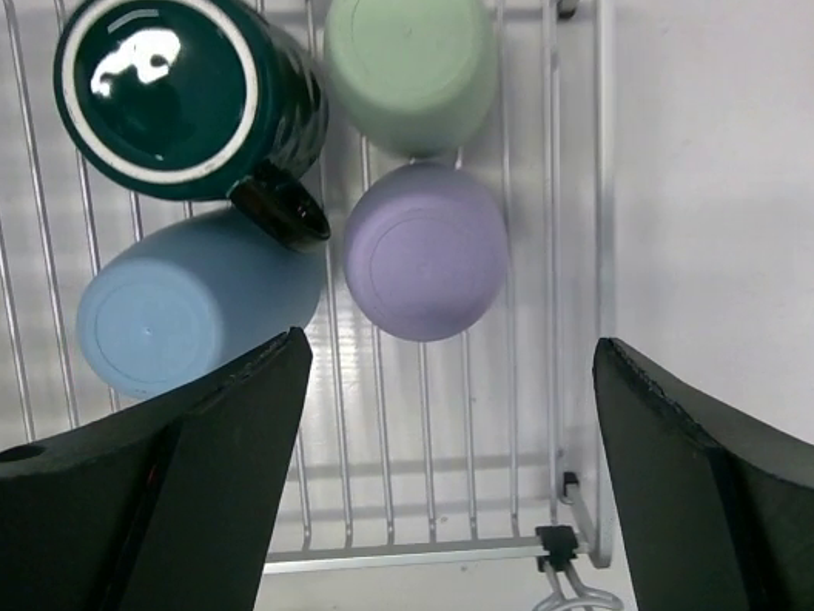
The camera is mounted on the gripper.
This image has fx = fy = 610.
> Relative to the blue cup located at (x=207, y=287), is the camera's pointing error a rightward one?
yes
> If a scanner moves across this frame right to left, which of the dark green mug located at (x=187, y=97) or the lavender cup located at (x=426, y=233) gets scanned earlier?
the lavender cup
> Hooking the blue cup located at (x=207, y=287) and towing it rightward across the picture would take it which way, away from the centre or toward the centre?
toward the centre
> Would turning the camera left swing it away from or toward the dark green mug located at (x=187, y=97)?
toward
